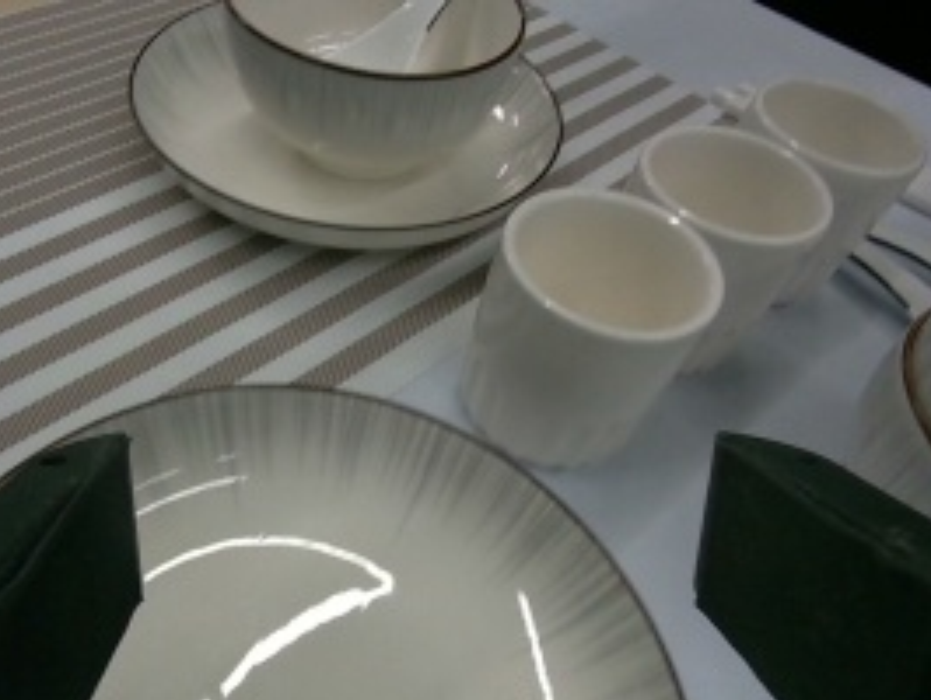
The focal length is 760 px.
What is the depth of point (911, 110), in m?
0.434
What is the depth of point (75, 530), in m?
0.079
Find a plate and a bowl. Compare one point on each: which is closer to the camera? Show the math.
Plate: at (232, 166), depth ~ 32.4 cm
Bowl: at (369, 120), depth ~ 26.9 cm
Comparison: 26.9 < 32.4
Answer: bowl
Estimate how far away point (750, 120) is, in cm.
28.1
